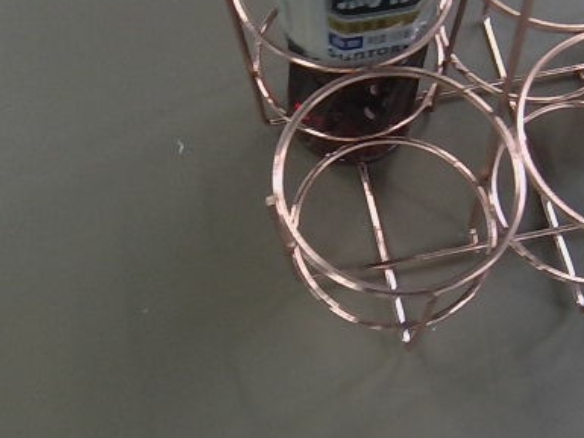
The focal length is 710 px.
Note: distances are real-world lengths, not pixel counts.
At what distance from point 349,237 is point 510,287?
0.08 meters

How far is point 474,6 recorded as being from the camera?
39.9 centimetres

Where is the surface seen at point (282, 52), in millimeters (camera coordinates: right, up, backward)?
(-3, 66, -281)

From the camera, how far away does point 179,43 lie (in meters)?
0.40

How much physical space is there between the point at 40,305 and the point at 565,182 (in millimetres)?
270

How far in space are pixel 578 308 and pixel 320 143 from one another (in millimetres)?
150

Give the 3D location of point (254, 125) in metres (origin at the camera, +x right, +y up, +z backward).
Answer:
(-0.020, 0.050, -0.381)

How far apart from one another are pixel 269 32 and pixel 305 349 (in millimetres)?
176

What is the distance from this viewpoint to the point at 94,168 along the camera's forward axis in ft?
1.24

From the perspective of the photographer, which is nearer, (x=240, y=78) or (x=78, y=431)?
(x=78, y=431)

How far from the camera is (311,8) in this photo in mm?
244

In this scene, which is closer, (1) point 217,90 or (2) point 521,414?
(2) point 521,414

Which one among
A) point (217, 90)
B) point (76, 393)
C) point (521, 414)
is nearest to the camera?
point (521, 414)

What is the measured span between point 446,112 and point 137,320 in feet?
0.63

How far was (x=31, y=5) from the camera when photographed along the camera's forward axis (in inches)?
16.39

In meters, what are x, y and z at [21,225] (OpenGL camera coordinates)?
(-0.135, -0.003, -0.372)

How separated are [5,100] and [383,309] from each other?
231 millimetres

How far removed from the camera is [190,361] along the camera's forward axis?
1.120 ft

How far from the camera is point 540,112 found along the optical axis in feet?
1.16

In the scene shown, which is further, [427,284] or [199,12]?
[199,12]

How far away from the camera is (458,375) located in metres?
0.33

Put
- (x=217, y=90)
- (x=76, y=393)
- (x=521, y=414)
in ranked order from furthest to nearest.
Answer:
(x=217, y=90) → (x=76, y=393) → (x=521, y=414)

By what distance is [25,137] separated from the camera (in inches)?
15.29
